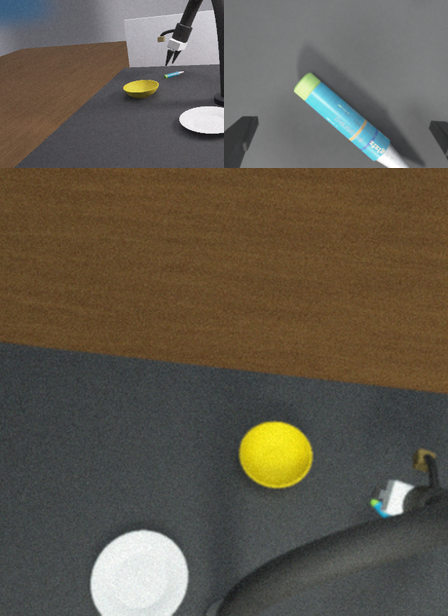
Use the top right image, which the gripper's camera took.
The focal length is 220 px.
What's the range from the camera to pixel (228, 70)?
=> 6.5 inches
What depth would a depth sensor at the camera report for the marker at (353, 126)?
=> 5.5 inches
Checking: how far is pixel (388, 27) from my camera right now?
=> 5.8 inches
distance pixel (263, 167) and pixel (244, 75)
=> 2.9 inches
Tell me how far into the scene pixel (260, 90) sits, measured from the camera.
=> 6.5 inches
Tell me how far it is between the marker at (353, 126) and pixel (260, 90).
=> 3.0 inches
